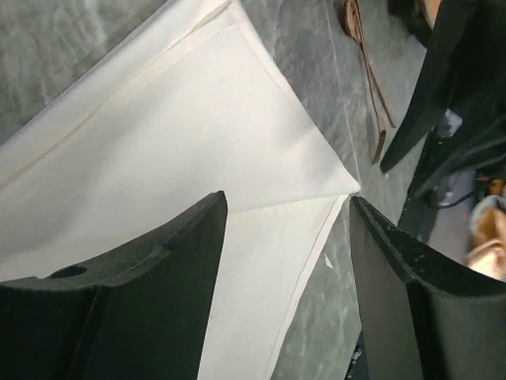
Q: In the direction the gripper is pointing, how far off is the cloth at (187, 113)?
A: 10.1 cm
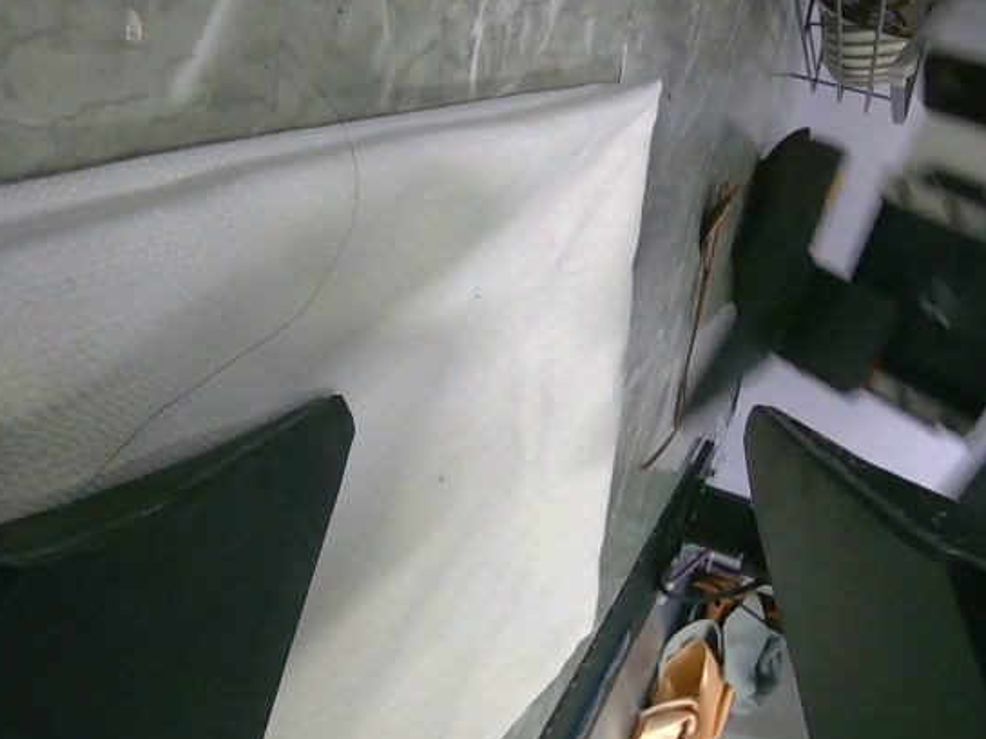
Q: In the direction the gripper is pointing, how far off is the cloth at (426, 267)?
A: 3.8 cm
